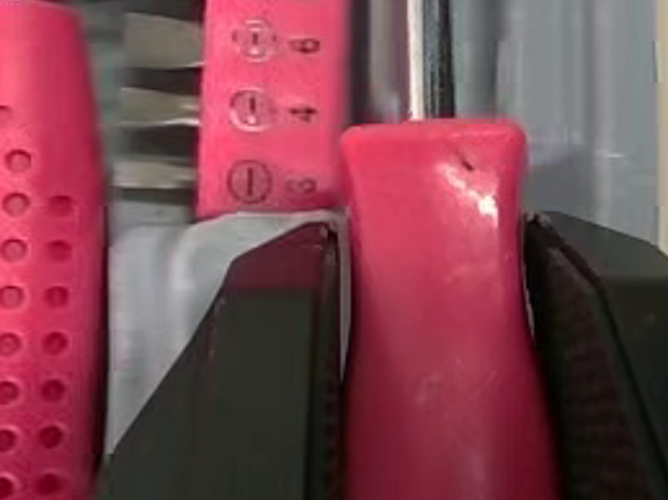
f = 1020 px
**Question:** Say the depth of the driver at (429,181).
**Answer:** 94 millimeters.

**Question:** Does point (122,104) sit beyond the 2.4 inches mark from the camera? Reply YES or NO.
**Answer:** YES.

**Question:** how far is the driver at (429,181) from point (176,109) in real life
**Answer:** 35 millimeters.

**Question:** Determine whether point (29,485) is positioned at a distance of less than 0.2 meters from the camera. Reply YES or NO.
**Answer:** YES.

